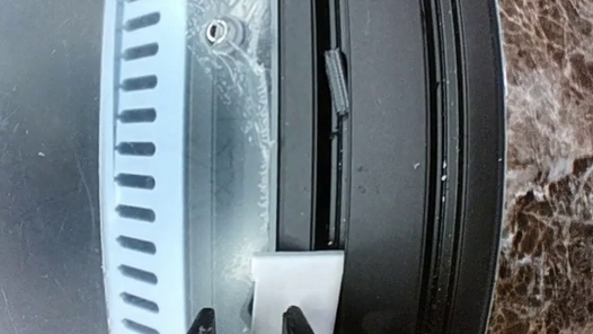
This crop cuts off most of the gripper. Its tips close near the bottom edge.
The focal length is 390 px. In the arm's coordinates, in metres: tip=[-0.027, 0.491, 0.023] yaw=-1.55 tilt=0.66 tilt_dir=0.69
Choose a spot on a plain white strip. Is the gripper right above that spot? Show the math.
Plain white strip: at (309, 279)
Going straight down, the gripper lands at: (261, 312)
Error right in the image ≈ 0.013 m
Error up in the image ≈ 0.012 m
Image right, in the arm's axes = (cos(yaw), sin(yaw)) = (cos(-1.55), sin(-1.55)) = (0.021, -1.000)
Image up, in the arm's axes = (-sin(yaw), cos(yaw)) = (1.000, 0.021)
Move = error right × image right + error up × image up = 0.013 × (0.021, -1.000) + 0.012 × (1.000, 0.021) = (0.012, -0.013) m
Target = tip + move = (-0.027, 0.491) + (0.012, -0.013) = (-0.015, 0.478) m
Length of the move = √(0.012² + (-0.013)²) = 0.018 m
Lined up (within 0.02 m)? 0.018 < 0.02, so yes
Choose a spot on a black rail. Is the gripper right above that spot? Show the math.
Black rail: at (382, 139)
Going straight down, the gripper lands at: (261, 312)
Error right in the image ≈ 0.032 m
Error up in the image ≈ 0.048 m
Image right, in the arm's axes = (cos(yaw), sin(yaw)) = (cos(-1.55), sin(-1.55)) = (0.021, -1.000)
Image up, in the arm's axes = (-sin(yaw), cos(yaw)) = (1.000, 0.021)
Move = error right × image right + error up × image up = 0.032 × (0.021, -1.000) + 0.048 × (1.000, 0.021) = (0.049, -0.031) m
Target = tip + move = (-0.027, 0.491) + (0.049, -0.031) = (0.022, 0.460) m
Length of the move = √(0.049² + (-0.031)²) = 0.058 m
Lined up (within 0.02 m)? 0.058 ≥ 0.02, so no
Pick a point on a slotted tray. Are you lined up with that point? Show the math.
Slotted tray: at (140, 115)
Going straight down, the gripper lands at: (261, 312)
Error right in the image ≈ -0.044 m
Error up in the image ≈ 0.058 m
Image right, in the arm's axes = (cos(yaw), sin(yaw)) = (cos(-1.55), sin(-1.55)) = (0.021, -1.000)
Image up, in the arm's axes = (-sin(yaw), cos(yaw)) = (1.000, 0.021)
Move = error right × image right + error up × image up = -0.044 × (0.021, -1.000) + 0.058 × (1.000, 0.021) = (0.057, 0.045) m
Target = tip + move = (-0.027, 0.491) + (0.057, 0.045) = (0.030, 0.536) m
Length of the move = √(0.057² + 0.045²) = 0.073 m
Lined up (within 0.02 m)? 0.073 ≥ 0.02, so no
